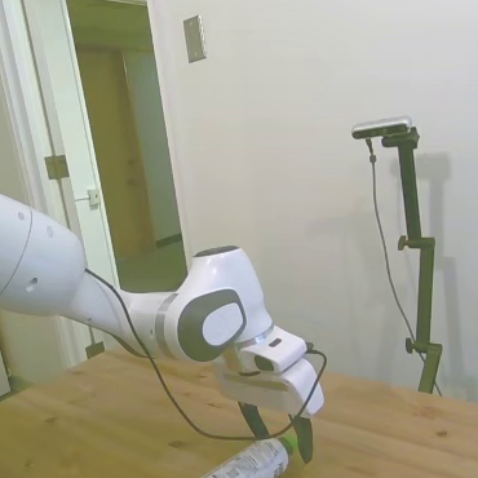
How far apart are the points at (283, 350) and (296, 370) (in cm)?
3.1
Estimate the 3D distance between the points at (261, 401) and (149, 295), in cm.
23.3
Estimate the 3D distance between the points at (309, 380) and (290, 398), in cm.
4.1
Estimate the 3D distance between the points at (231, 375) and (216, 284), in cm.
19.4
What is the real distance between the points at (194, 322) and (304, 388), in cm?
18.3
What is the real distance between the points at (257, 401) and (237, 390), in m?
0.044
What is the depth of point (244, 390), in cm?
78.5
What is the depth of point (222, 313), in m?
0.648
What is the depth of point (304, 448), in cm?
74.8
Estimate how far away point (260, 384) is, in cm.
74.9
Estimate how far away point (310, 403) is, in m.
0.689
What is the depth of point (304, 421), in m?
0.739
